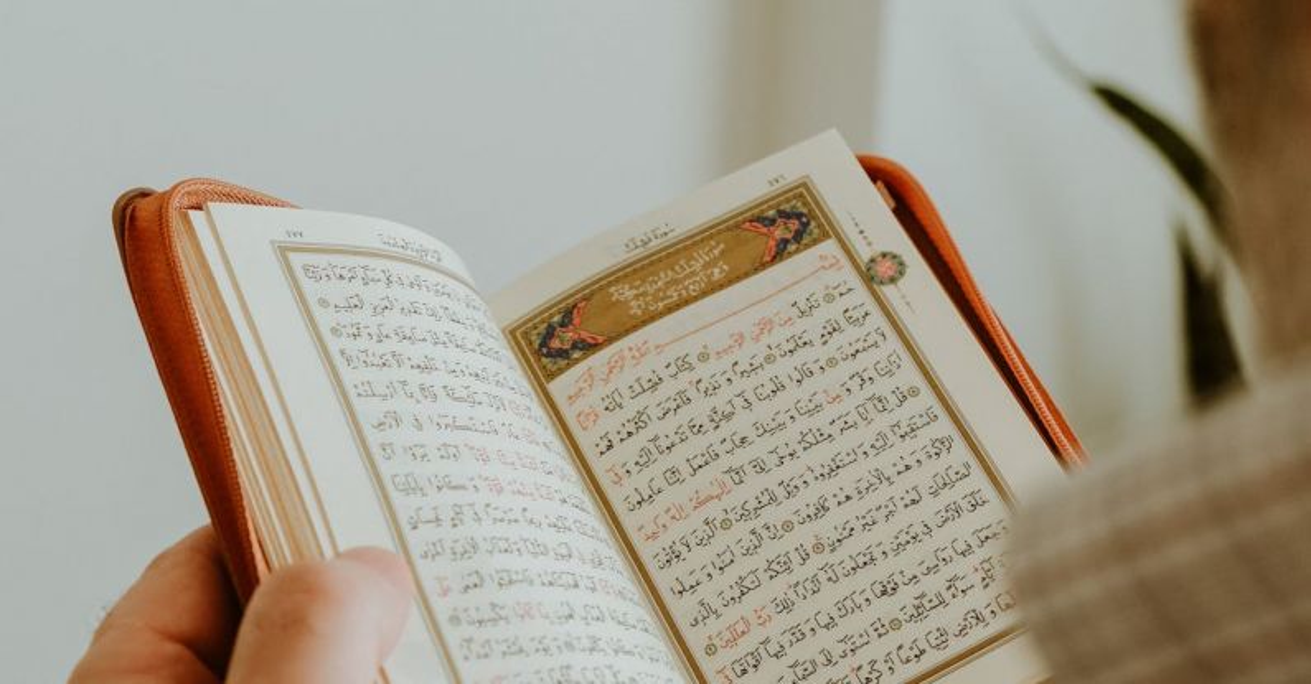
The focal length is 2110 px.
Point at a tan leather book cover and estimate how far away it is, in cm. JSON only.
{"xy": [206, 407], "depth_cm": 50.1}
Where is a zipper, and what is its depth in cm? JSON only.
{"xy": [173, 254], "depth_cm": 51.1}
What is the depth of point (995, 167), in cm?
97.3
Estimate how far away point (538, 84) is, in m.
0.906
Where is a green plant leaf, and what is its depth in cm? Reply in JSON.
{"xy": [1150, 134], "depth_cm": 91.7}
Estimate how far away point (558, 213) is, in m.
0.930
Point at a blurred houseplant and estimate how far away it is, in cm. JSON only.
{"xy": [1211, 201], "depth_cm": 90.6}
